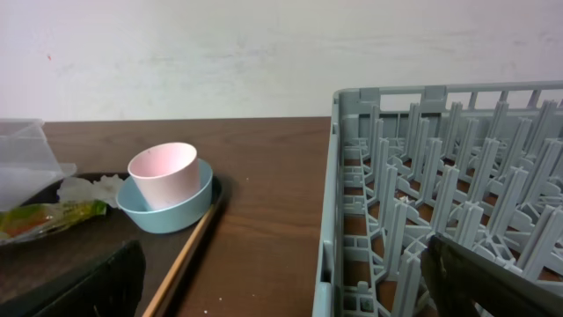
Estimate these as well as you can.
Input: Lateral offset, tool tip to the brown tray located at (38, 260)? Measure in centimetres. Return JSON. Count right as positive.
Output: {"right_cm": -28.0}
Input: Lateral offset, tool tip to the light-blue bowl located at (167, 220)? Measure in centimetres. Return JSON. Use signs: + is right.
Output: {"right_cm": -12.7}
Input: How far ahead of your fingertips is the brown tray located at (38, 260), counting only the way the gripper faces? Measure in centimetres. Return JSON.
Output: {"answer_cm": 17.5}
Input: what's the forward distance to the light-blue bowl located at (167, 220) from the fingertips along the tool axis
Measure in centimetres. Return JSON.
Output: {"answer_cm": 19.0}
